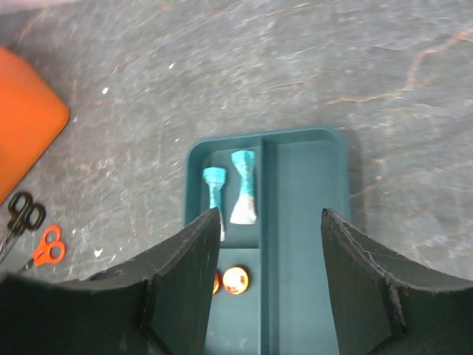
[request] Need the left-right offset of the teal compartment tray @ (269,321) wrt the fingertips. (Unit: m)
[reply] 0.002 m to the left.
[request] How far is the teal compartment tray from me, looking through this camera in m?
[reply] Around 0.285 m.
